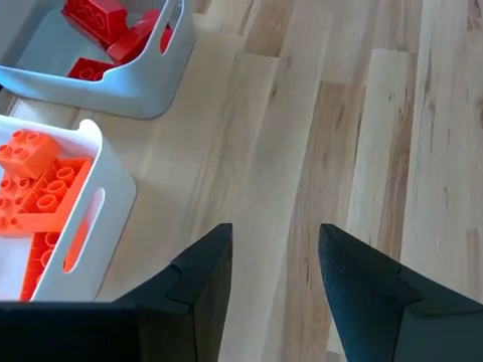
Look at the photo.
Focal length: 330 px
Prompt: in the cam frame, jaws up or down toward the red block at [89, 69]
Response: up

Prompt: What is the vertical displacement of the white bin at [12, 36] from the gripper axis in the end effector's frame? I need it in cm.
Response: 8.4 cm up

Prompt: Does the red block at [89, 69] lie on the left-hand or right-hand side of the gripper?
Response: left

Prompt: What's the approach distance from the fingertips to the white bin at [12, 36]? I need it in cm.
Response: 26.1 cm

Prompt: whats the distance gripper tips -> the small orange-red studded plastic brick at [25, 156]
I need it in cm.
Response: 22.8 cm

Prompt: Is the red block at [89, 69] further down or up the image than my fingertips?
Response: up

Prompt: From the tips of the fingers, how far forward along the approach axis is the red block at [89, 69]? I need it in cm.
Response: 22.6 cm

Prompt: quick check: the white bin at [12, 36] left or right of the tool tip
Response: left

